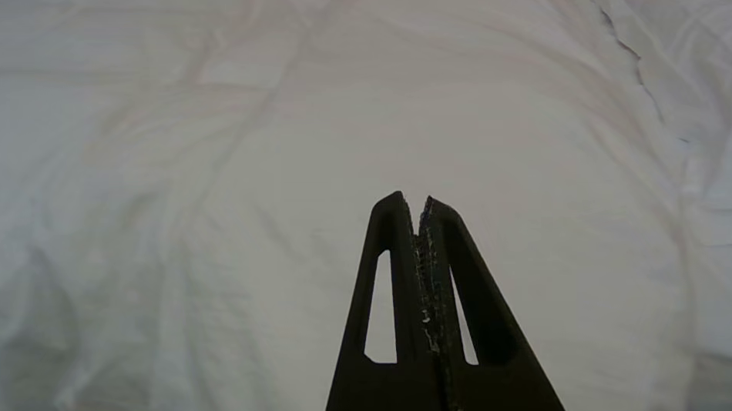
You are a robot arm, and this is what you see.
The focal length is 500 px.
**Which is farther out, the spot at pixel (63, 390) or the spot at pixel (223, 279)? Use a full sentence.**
As for the spot at pixel (63, 390) and the spot at pixel (223, 279), the farther away is the spot at pixel (63, 390).

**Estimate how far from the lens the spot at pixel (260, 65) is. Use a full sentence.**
In camera coordinates, the spot at pixel (260, 65) has a depth of 63.9 cm.

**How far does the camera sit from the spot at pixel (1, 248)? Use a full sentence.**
The camera's distance to the spot at pixel (1, 248) comes out to 44.0 cm.

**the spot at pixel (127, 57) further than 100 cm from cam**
No.

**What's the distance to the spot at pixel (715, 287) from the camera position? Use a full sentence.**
Along the camera's viewing axis, the spot at pixel (715, 287) is 37.9 cm out.

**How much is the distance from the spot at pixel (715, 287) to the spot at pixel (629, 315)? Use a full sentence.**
The direct distance between the spot at pixel (715, 287) and the spot at pixel (629, 315) works out to 12.4 cm.

